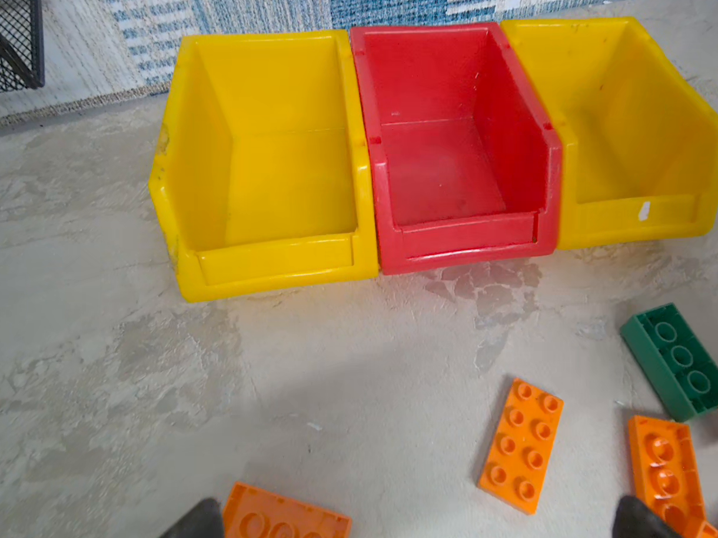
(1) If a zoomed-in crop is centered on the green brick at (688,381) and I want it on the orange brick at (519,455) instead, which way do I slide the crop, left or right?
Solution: Left.
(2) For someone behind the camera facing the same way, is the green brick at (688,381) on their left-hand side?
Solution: No.
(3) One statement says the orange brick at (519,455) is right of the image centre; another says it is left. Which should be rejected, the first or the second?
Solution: The second.
